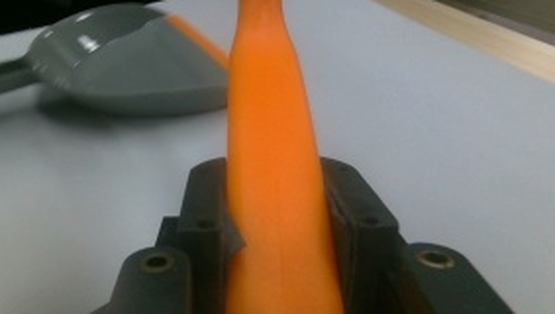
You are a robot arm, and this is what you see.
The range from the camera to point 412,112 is 306 millimeters.
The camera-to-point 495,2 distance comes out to 1458 millimeters.
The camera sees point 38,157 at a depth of 264 millimeters.
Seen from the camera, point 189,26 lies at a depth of 414 millimeters.
